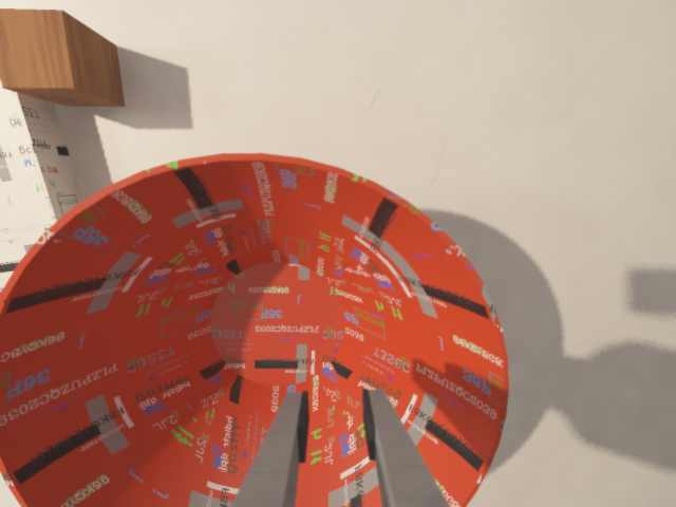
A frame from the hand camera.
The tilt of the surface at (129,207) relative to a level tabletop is 64 degrees.
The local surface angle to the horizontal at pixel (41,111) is 90 degrees.
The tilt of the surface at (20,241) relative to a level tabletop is 0 degrees.
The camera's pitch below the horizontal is 76 degrees.
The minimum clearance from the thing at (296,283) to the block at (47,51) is 7 centimetres.
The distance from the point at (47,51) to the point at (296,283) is 17 centimetres.
